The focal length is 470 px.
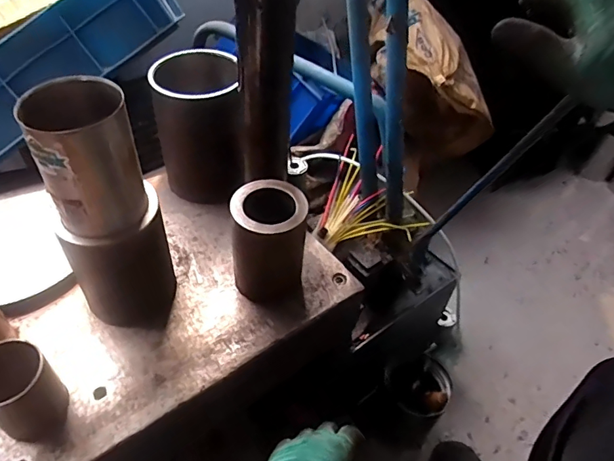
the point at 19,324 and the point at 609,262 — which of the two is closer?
the point at 19,324

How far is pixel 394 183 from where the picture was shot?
0.725 metres

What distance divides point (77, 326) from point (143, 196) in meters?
0.197

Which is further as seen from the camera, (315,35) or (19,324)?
(315,35)

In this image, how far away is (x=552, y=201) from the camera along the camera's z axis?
4.784 feet

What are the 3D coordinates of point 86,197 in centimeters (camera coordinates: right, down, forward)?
(-20.8, -3.0, 42.3)

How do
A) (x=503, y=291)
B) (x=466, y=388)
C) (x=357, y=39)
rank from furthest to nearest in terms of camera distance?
1. (x=503, y=291)
2. (x=466, y=388)
3. (x=357, y=39)

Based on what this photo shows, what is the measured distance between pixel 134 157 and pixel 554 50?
1.213ft

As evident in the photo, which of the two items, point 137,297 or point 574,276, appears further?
point 574,276

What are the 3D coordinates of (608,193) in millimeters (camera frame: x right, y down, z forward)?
(899, -111, 1498)

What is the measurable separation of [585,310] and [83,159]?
3.958 feet

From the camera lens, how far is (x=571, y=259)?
128.5cm

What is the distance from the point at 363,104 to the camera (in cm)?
69.9

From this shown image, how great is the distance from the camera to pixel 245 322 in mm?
574

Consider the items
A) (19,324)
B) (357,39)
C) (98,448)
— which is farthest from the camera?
(357,39)

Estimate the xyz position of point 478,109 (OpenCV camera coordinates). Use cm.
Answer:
(37.9, -27.0, 108.9)

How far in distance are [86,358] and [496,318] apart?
0.911 metres

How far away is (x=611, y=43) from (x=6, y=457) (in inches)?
25.22

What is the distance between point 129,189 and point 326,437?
328mm

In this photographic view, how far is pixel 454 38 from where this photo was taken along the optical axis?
3.647 ft

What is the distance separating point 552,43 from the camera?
36.7 centimetres

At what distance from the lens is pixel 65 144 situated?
378 mm

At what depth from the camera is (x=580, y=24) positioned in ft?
1.221
